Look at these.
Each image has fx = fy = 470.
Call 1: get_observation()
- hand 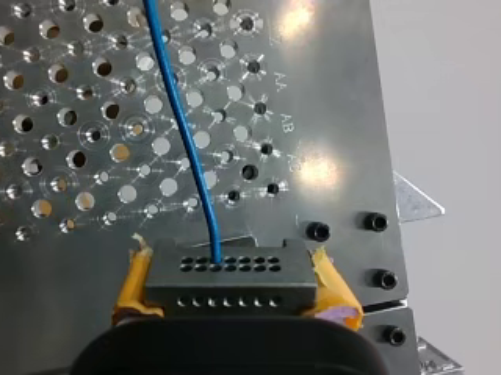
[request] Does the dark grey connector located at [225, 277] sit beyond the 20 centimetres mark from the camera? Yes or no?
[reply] no
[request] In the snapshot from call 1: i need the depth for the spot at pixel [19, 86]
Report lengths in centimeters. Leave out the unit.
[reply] 21.3
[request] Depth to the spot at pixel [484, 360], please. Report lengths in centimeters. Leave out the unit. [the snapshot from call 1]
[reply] 30.0
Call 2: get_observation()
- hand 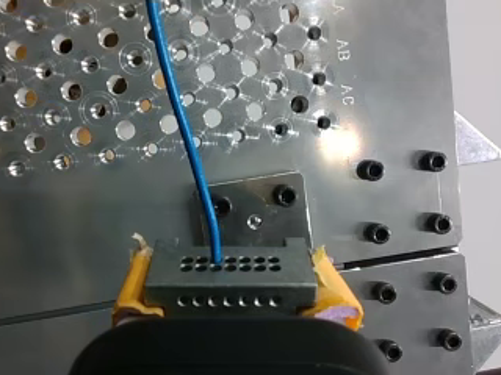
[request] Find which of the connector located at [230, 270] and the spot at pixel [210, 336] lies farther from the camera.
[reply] connector located at [230, 270]
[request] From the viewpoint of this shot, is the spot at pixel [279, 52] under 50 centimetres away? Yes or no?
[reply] yes
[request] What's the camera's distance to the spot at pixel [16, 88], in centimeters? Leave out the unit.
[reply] 20.2
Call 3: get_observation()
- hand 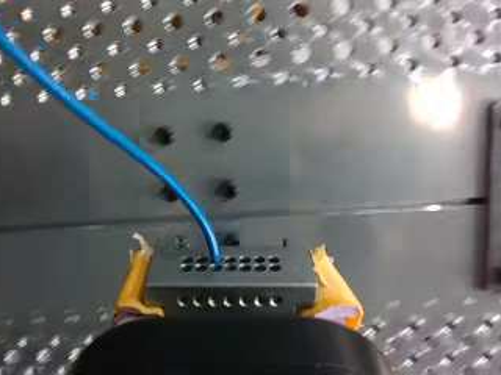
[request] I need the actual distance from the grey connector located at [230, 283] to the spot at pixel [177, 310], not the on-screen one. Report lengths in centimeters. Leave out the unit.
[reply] 1.6
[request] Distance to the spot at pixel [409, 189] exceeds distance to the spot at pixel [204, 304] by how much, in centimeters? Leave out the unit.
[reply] 12.4
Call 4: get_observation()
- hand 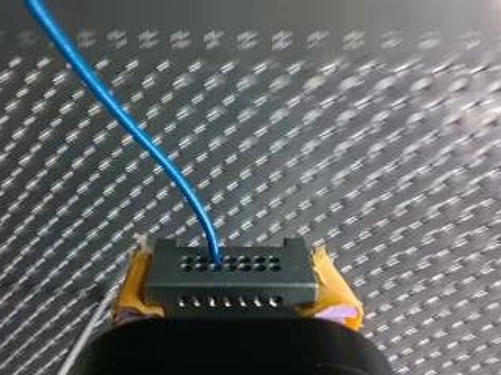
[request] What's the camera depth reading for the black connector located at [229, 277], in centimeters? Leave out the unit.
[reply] 12.2
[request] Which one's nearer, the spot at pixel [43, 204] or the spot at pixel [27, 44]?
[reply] spot at pixel [27, 44]
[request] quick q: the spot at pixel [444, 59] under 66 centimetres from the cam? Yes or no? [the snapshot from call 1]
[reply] yes
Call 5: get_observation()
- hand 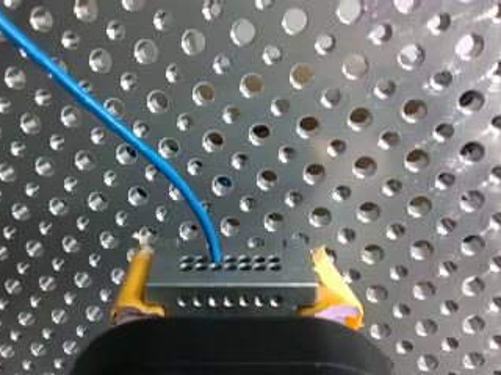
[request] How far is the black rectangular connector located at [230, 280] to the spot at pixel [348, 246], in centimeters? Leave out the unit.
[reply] 10.4
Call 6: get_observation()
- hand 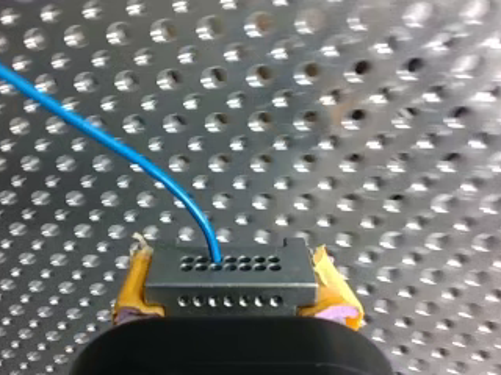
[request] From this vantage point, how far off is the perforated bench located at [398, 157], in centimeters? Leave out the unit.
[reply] 20.9
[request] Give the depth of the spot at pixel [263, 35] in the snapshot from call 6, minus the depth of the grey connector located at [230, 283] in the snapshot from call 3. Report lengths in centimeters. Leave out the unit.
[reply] 7.5
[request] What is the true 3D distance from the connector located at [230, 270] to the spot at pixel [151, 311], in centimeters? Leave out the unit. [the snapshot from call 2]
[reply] 2.3
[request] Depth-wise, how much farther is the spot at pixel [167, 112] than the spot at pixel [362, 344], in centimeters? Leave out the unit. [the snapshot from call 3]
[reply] 15.1
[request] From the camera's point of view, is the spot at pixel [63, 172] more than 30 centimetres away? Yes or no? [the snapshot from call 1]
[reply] no
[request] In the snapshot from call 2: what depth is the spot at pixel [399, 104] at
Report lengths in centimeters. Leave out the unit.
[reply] 22.4
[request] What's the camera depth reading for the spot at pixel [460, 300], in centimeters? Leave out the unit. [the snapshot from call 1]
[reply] 29.1
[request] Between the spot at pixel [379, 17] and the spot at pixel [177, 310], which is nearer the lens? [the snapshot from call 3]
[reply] spot at pixel [177, 310]
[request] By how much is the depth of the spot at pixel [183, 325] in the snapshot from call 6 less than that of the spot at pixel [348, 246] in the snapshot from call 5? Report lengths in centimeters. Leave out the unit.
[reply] 12.4
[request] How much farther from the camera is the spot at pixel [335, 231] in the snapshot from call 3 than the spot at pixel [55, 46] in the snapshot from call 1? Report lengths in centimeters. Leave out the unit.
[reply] 3.6
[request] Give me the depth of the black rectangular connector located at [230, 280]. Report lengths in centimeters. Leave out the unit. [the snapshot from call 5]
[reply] 11.9
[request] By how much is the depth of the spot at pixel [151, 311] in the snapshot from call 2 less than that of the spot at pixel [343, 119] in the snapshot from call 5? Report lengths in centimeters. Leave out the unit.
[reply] 7.4
